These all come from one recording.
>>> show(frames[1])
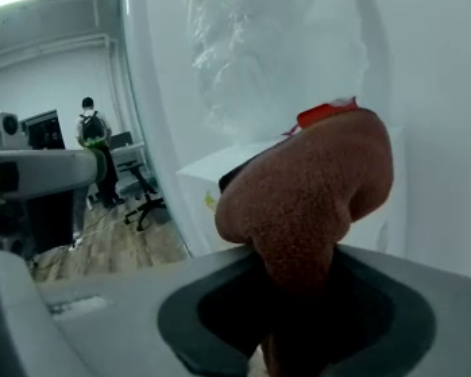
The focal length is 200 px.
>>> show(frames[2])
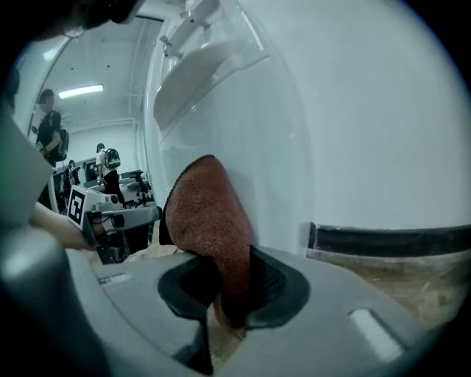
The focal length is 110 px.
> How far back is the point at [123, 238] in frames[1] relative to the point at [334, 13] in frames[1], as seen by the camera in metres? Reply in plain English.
The additional distance from the camera to the point at [123, 238] in frames[1], beyond the point at [334, 13] in frames[1], is 2.051 m.
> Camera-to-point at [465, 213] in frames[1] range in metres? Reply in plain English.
The point at [465, 213] in frames[1] sits 0.210 m from the camera.
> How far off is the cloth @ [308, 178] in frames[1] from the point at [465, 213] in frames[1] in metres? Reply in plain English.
Between the point at [465, 213] in frames[1] and the cloth @ [308, 178] in frames[1], the distance is 0.372 m.
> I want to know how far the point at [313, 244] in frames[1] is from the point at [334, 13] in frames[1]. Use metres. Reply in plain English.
The distance separating the point at [313, 244] in frames[1] and the point at [334, 13] in frames[1] is roughly 0.245 m.
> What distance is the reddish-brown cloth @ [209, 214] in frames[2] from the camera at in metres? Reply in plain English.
Along the camera's viewing axis, the reddish-brown cloth @ [209, 214] in frames[2] is 0.086 m out.
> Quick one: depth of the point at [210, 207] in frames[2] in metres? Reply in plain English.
Seen from the camera, the point at [210, 207] in frames[2] lies at a depth of 0.088 m.
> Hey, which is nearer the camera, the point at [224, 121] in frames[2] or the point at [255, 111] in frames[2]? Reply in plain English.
In the depth comparison of the point at [224, 121] in frames[2] and the point at [255, 111] in frames[2], the closer one is the point at [255, 111] in frames[2].
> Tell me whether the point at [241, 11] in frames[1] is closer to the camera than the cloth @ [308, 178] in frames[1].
nope
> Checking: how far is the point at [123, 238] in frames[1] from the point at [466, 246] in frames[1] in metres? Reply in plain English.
The direct distance between the point at [123, 238] in frames[1] and the point at [466, 246] in frames[1] works out to 2.572 m.
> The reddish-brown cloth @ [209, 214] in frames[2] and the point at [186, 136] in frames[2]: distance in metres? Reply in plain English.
Straight-line distance, the reddish-brown cloth @ [209, 214] in frames[2] to the point at [186, 136] in frames[2]: 0.132 m.
